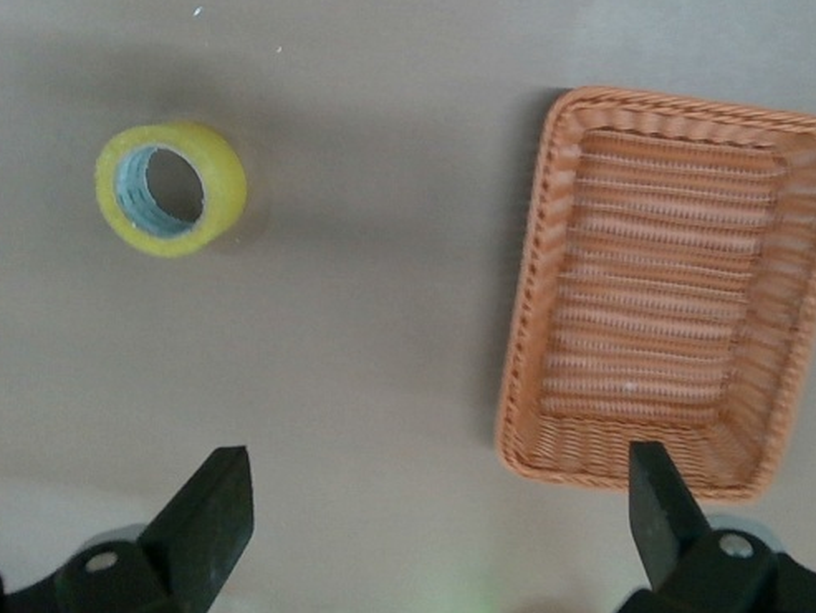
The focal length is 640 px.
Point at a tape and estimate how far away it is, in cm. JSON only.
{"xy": [133, 211], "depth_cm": 51.8}
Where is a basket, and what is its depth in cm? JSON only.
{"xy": [687, 222], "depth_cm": 55.0}
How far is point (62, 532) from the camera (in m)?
0.647
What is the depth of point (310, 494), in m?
0.624
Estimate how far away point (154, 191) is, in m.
0.551
